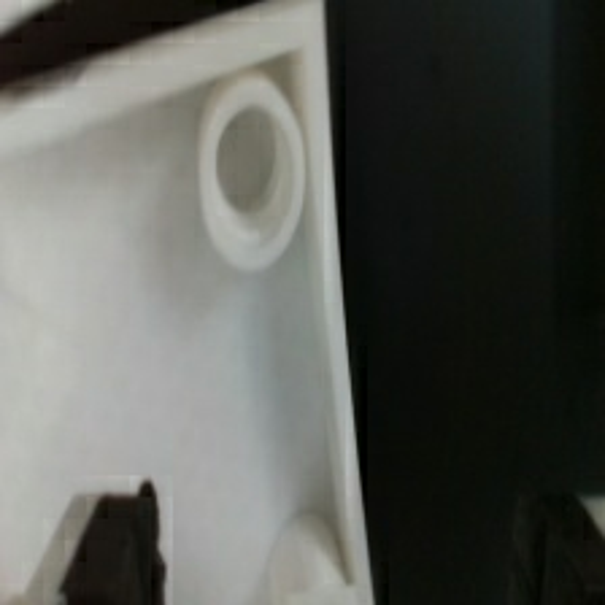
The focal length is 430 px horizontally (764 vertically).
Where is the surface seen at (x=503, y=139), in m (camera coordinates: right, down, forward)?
(0.086, -0.039, 0.187)

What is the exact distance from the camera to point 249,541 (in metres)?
0.195

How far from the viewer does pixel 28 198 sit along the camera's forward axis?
144 millimetres

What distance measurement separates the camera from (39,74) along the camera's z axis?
0.448ft

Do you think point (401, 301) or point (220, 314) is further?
point (401, 301)

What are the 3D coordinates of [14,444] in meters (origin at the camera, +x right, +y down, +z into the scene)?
(-0.109, 0.031, 0.160)

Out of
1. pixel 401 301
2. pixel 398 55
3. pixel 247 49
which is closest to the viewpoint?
pixel 247 49

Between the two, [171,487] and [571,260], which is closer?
[171,487]

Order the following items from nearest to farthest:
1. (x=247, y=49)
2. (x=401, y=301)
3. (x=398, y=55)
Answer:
1. (x=247, y=49)
2. (x=398, y=55)
3. (x=401, y=301)

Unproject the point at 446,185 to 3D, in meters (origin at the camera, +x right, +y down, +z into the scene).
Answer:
(0.061, -0.027, 0.185)

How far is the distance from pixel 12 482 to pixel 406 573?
0.610ft

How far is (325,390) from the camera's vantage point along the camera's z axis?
0.187 metres

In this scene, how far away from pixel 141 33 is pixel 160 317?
5.8 centimetres

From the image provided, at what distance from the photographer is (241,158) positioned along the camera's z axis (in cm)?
15.7

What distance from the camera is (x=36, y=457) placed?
6.40 inches

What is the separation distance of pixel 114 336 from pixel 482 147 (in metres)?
0.156

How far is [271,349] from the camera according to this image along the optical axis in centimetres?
17.8

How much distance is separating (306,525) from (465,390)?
0.088 m

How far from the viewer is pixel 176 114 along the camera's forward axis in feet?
0.490

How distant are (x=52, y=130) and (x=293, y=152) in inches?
3.04

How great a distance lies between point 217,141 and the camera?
14.1 cm

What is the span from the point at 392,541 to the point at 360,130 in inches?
4.90

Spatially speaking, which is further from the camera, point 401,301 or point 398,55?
point 401,301
